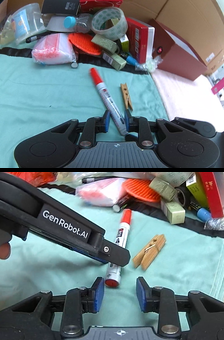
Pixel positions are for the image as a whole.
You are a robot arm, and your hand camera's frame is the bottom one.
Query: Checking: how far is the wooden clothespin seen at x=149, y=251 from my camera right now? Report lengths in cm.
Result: 19.4
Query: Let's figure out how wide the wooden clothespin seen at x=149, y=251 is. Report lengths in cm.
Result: 1.8
